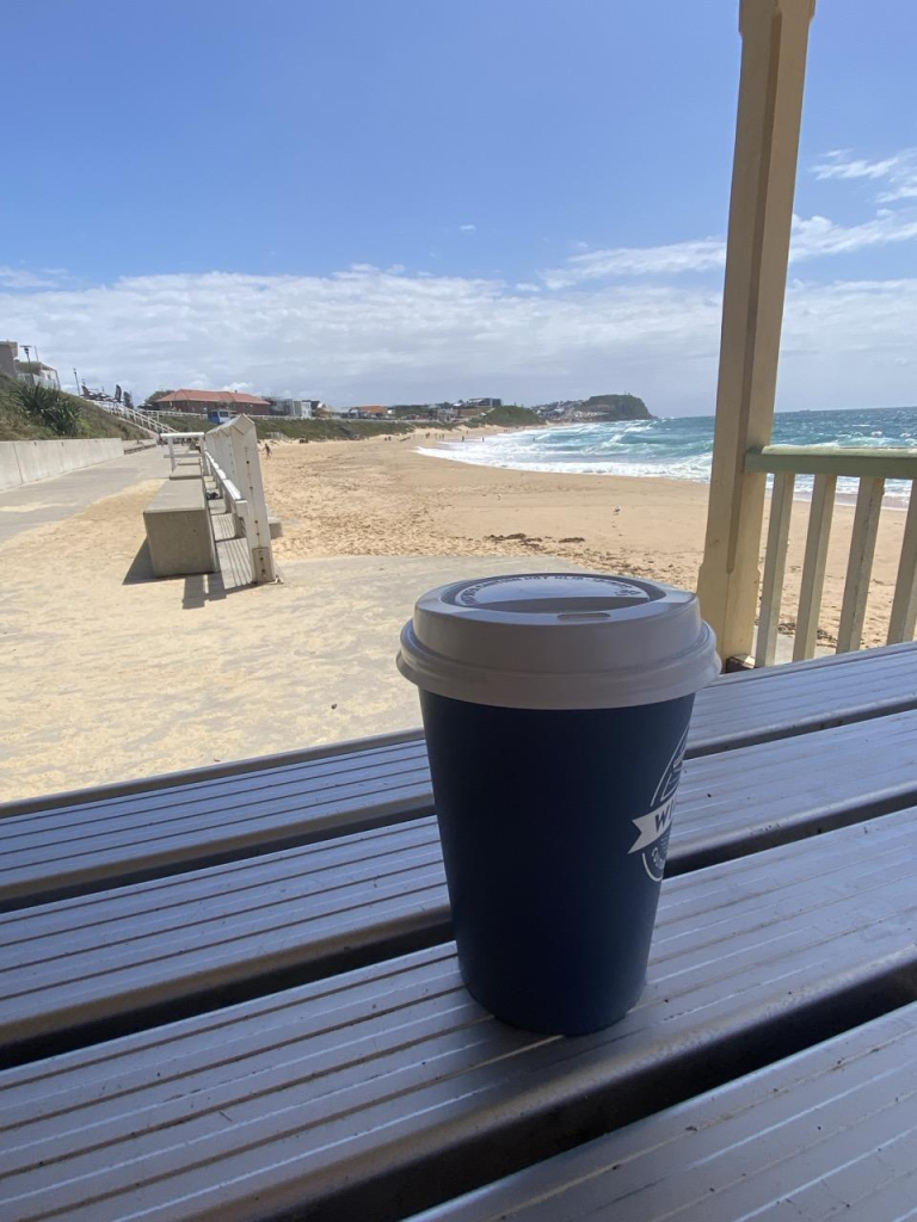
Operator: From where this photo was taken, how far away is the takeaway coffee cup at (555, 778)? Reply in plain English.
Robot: From where the picture was taken, the takeaway coffee cup at (555, 778) is about 8.9 inches away.
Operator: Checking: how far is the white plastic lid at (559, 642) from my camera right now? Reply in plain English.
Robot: The camera sees the white plastic lid at (559, 642) at a depth of 8.7 inches.
